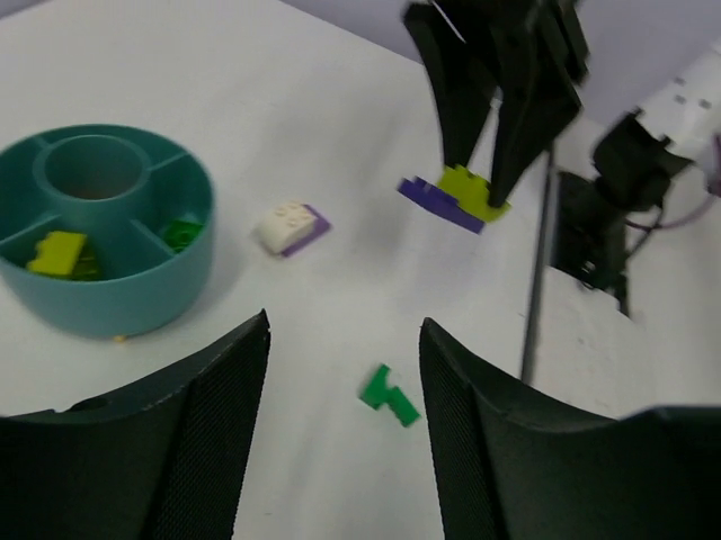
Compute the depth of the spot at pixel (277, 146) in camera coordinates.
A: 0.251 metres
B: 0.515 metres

B

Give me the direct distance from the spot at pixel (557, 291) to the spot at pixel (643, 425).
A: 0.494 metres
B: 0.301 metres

A

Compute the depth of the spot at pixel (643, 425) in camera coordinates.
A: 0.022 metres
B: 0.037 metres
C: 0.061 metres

B

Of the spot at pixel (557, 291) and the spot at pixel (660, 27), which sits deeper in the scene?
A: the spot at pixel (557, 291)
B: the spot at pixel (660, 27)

B

